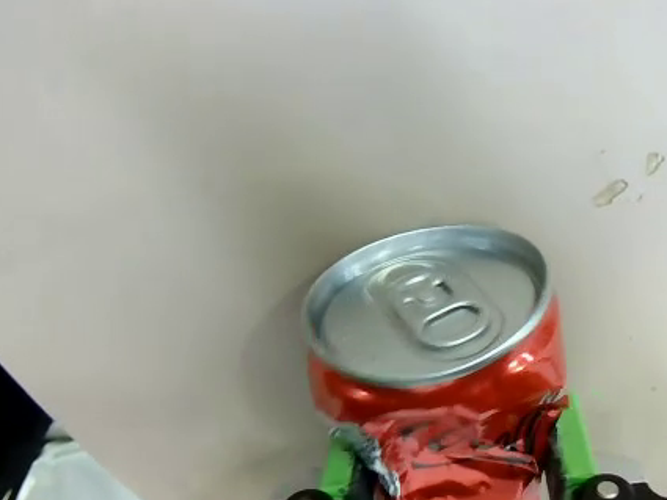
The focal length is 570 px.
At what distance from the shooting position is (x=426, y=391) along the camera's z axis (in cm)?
9.9

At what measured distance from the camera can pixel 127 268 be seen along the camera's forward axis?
13.7cm

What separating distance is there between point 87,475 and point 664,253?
4.491ft

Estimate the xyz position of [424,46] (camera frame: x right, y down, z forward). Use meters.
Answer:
(0.019, -0.045, 0.118)

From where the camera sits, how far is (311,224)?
0.134 m

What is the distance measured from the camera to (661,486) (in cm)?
17.7

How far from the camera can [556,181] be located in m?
0.130

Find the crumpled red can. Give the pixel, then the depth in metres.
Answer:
(437, 364), 0.099 metres

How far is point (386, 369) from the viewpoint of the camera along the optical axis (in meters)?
0.100

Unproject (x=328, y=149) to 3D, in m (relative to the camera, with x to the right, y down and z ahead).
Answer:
(-0.001, -0.023, 0.127)

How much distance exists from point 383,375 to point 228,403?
0.230 ft

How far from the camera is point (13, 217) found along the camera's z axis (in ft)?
0.429

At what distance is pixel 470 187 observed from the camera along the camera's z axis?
0.131 meters

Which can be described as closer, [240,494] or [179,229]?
[179,229]

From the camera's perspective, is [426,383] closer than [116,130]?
Yes

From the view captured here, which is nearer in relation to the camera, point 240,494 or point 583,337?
point 583,337

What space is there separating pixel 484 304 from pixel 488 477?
1.44 inches

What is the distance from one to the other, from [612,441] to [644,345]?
38 millimetres
